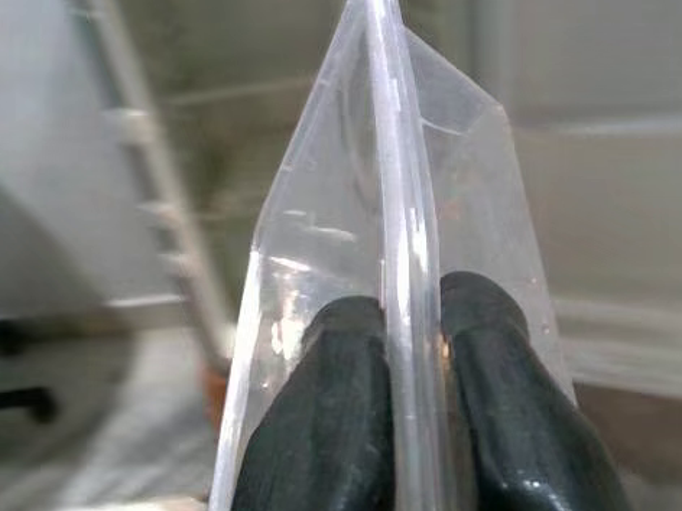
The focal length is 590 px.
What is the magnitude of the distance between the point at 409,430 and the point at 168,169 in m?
0.771

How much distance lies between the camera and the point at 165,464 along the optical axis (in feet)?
3.508

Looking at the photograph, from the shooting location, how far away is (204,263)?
0.887 m

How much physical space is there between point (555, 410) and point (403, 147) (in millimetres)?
49

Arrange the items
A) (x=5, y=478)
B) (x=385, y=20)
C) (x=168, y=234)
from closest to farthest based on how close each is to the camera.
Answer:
1. (x=385, y=20)
2. (x=168, y=234)
3. (x=5, y=478)

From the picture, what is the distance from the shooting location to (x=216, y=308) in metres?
0.912

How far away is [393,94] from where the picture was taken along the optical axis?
0.330 feet

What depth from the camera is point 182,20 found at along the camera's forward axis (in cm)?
93.8

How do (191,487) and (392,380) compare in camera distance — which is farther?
(191,487)

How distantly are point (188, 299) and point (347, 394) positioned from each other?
2.751 ft

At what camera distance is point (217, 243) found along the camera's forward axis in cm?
91.2

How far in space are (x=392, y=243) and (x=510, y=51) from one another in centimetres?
54.3

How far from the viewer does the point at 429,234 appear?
0.279ft

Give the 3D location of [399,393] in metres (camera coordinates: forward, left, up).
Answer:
(0.070, -0.007, -0.017)

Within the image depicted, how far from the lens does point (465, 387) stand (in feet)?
0.215

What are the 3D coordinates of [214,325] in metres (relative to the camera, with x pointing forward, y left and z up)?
(0.902, 0.195, -0.108)

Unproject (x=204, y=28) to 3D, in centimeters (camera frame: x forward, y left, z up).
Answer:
(97.5, 22.5, 37.6)

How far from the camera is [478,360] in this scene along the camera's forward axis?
0.067 m

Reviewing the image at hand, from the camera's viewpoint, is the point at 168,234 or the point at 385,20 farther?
the point at 168,234

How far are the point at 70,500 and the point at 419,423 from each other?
3.807 ft

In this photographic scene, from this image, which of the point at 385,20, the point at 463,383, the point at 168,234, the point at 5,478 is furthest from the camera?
the point at 5,478

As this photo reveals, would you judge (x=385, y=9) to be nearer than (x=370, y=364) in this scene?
No
